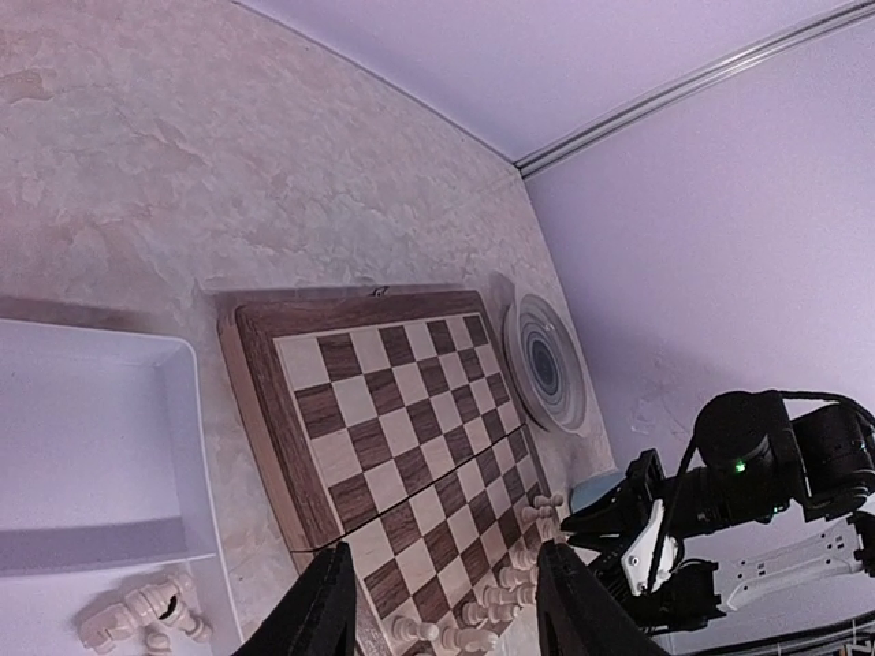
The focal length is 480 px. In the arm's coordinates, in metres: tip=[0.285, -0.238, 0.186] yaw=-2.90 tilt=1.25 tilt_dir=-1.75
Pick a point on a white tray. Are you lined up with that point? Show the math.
White tray: at (107, 502)
Where the gripper would land if it went straight down: (162, 568)
Error right in the image ≈ -0.033 m
Error up in the image ≈ 0.026 m
Image right, in the arm's axes = (cos(yaw), sin(yaw)) = (cos(-2.90), sin(-2.90)) = (-0.971, -0.239)
Image up, in the arm's axes = (-sin(yaw), cos(yaw)) = (0.239, -0.971)
Move = error right * image right + error up * image up = -0.033 * (-0.971, -0.239) + 0.026 * (0.239, -0.971) = (0.038, -0.017) m
Goal = tip + move = (0.285, -0.238) + (0.038, -0.017) = (0.323, -0.255) m
Distance to move = sqrt(0.038^2 + (-0.017)^2) = 0.042 m
Lined up (within 0.02 m)? 0.042 >= 0.02, so no
